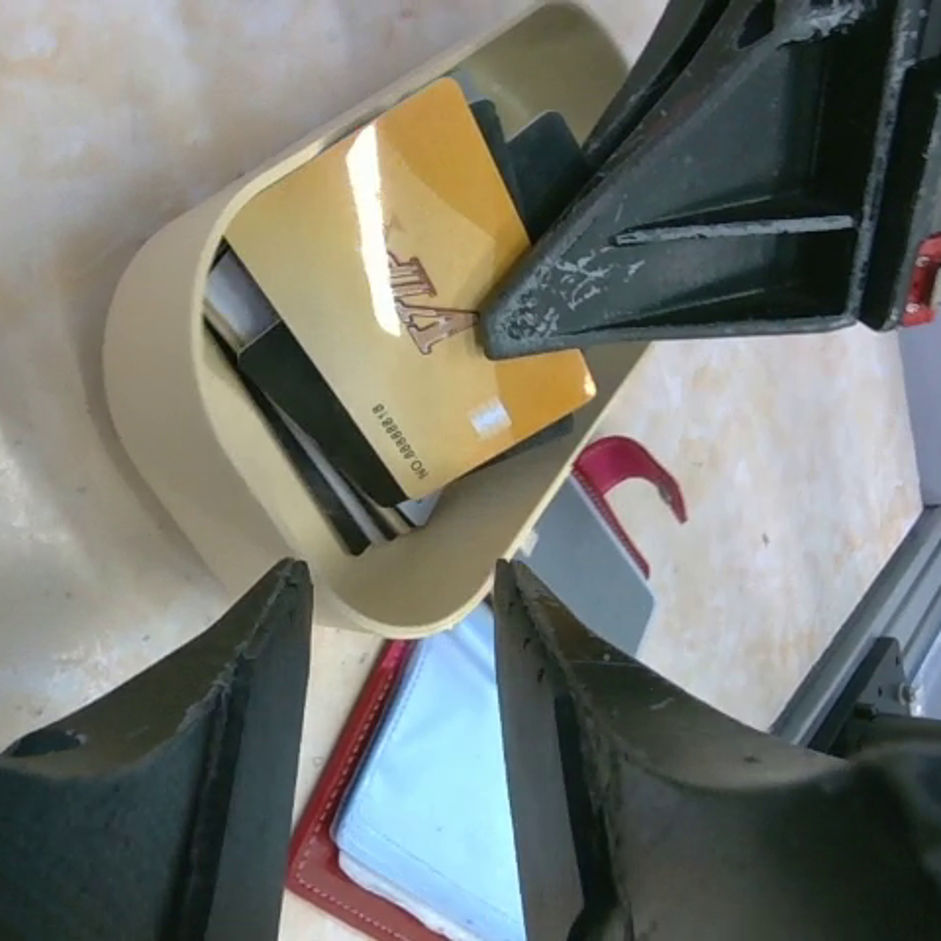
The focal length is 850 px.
Figure out the distance from the fingertips to the tan dish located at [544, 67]. Give it in cm. No need to be exact. Leave out the unit.
18
